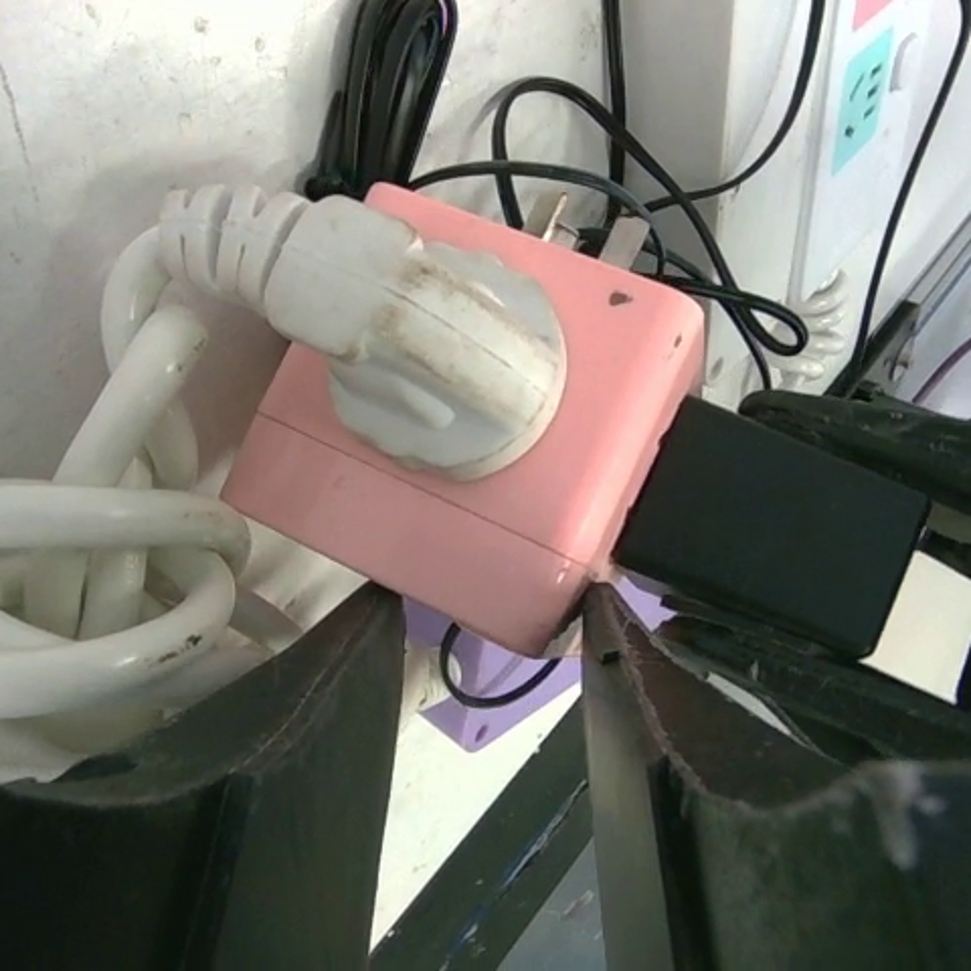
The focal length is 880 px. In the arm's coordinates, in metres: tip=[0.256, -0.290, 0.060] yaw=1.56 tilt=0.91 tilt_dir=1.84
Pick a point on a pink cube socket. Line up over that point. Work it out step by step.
Pink cube socket: pixel (488, 547)
Going straight down, the gripper lands at: (280, 472)
Error right in the image ≈ -0.009 m (measured in the arm's xy plane; from this camera angle, the point appears right of the landing spot)
Error up in the image ≈ 0.021 m (measured in the arm's xy plane; from this camera angle, the point appears below the landing spot)
Image right, in the arm's axes = (cos(yaw), sin(yaw)) = (cos(1.56), sin(1.56)) = (0.011, 1.000)
Image up, in the arm's axes = (-sin(yaw), cos(yaw)) = (-1.000, 0.011)
Move = error right × image right + error up × image up = -0.009 × (0.011, 1.000) + 0.021 × (-1.000, 0.011) = (-0.021, -0.009) m
Target = tip + move = (0.256, -0.290) + (-0.021, -0.009) = (0.235, -0.299) m
Length of the move = √((-0.021)² + (-0.009)²) = 0.023 m
Lined up before moving (within 0.02 m)? 0.023 ≥ 0.02, so no
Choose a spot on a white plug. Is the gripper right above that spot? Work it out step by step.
White plug: pixel (435, 332)
Going straight down, the gripper lands at: (280, 472)
Error right in the image ≈ -0.011 m (measured in the arm's xy plane; from this camera angle, the point appears right of the landing spot)
Error up in the image ≈ 0.055 m
Image right, in the arm's axes = (cos(yaw), sin(yaw)) = (cos(1.56), sin(1.56)) = (0.011, 1.000)
Image up, in the arm's axes = (-sin(yaw), cos(yaw)) = (-1.000, 0.011)
Move = error right × image right + error up × image up = -0.011 × (0.011, 1.000) + 0.055 × (-1.000, 0.011) = (-0.055, -0.010) m
Target = tip + move = (0.256, -0.290) + (-0.055, -0.010) = (0.201, -0.300) m
Length of the move = √((-0.055)² + (-0.010)²) = 0.056 m
Lined up (within 0.02 m)? 0.056 ≥ 0.02, so no
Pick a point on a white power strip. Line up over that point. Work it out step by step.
White power strip: pixel (709, 49)
Going straight down, the gripper lands at: (280, 472)
Error right in the image ≈ 0.112 m
Error up in the image ≈ 0.064 m
Image right, in the arm's axes = (cos(yaw), sin(yaw)) = (cos(1.56), sin(1.56)) = (0.011, 1.000)
Image up, in the arm's axes = (-sin(yaw), cos(yaw)) = (-1.000, 0.011)
Move = error right × image right + error up × image up = 0.112 × (0.011, 1.000) + 0.064 × (-1.000, 0.011) = (-0.063, 0.113) m
Target = tip + move = (0.256, -0.290) + (-0.063, 0.113) = (0.193, -0.177) m
Length of the move = √((-0.063)² + 0.113²) = 0.129 m
Lined up before moving (within 0.02 m)? 0.129 ≥ 0.02, so no
